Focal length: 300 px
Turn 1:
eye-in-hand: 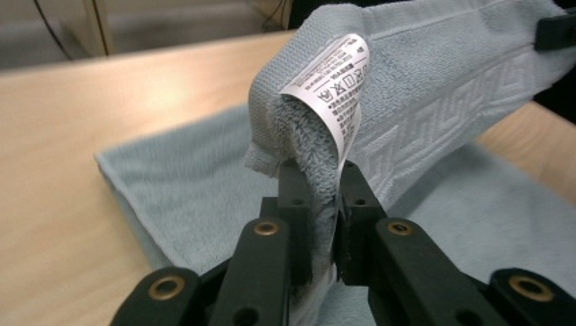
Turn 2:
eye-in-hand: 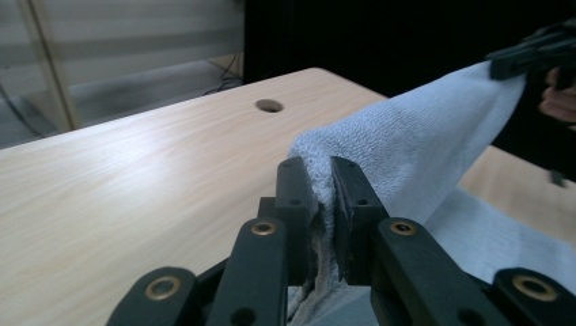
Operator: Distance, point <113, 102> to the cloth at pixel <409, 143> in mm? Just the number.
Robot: 1811
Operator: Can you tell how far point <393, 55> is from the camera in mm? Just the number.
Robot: 1129
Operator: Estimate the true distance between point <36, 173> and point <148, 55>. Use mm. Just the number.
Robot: 1342
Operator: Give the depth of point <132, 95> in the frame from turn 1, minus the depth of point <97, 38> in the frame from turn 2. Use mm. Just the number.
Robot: -959
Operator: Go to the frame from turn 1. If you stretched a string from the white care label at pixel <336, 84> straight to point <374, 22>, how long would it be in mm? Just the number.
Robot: 104
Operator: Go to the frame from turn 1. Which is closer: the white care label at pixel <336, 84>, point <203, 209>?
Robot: white care label at pixel <336, 84>
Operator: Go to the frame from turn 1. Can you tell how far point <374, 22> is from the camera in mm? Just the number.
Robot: 178
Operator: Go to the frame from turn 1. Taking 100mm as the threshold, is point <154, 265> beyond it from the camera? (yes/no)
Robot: yes
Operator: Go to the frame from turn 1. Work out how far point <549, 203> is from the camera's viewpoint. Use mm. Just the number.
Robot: 310
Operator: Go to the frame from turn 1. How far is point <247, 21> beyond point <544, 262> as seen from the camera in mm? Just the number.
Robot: 1736
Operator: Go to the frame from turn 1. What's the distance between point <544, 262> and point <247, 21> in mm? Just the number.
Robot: 2084
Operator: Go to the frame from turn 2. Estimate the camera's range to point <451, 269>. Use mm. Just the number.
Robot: 54
